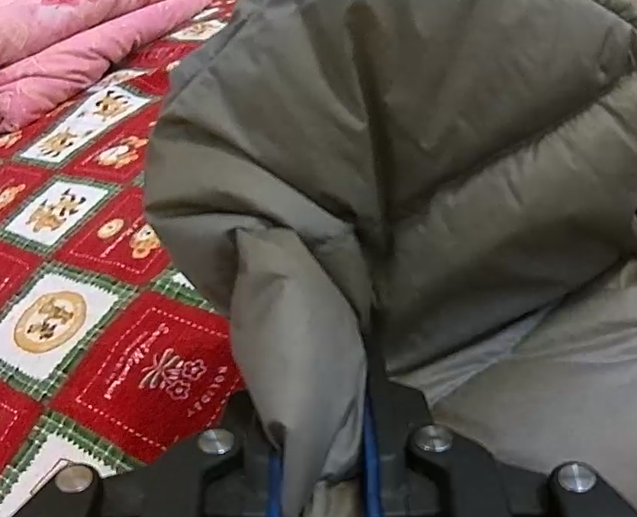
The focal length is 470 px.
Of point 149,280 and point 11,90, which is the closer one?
point 149,280

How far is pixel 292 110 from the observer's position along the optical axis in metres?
0.103

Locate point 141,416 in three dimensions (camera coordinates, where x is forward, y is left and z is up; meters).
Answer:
(0.205, 0.085, -0.077)

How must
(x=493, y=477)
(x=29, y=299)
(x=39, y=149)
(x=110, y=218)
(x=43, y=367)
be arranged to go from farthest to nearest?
(x=39, y=149) → (x=110, y=218) → (x=29, y=299) → (x=43, y=367) → (x=493, y=477)

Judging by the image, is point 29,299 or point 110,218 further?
point 110,218

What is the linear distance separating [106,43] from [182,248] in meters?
0.598

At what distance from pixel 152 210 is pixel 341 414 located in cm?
7.0

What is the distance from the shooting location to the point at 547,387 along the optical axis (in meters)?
0.099

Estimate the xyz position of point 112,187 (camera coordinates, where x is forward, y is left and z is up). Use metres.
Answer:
(0.359, 0.171, 0.057)

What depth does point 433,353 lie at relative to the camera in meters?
0.117

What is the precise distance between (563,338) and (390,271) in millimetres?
50

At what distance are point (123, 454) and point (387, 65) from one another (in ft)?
0.636

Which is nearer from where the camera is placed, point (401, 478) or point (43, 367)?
point (401, 478)

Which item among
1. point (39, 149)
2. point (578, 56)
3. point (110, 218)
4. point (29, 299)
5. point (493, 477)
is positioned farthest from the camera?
point (39, 149)

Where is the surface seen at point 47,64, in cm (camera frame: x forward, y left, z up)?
(48.5, 34.6, 24.1)

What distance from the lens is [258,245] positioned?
10.1 cm

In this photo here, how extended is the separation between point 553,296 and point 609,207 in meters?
0.028

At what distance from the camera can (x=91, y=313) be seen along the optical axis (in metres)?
0.256

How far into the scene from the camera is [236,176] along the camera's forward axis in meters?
0.107

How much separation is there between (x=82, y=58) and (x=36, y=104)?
10.0 centimetres

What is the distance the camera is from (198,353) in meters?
0.234

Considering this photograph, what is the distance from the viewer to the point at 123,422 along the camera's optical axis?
20.2 centimetres

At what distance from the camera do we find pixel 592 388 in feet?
0.310
